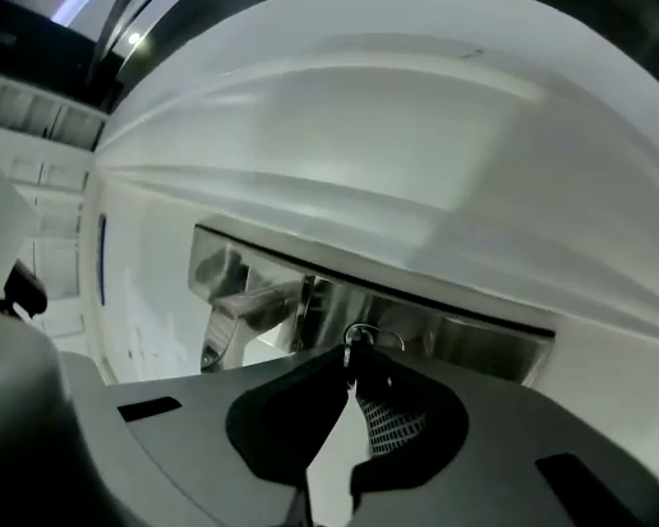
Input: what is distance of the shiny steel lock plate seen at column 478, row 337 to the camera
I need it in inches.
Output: 3.7 in
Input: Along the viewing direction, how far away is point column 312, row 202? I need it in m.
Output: 0.101 m
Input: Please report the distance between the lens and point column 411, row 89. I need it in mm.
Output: 73 mm
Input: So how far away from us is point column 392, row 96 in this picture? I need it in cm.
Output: 7.7 cm
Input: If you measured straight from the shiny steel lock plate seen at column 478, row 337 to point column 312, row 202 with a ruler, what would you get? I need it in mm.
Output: 128 mm
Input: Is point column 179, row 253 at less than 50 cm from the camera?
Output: yes
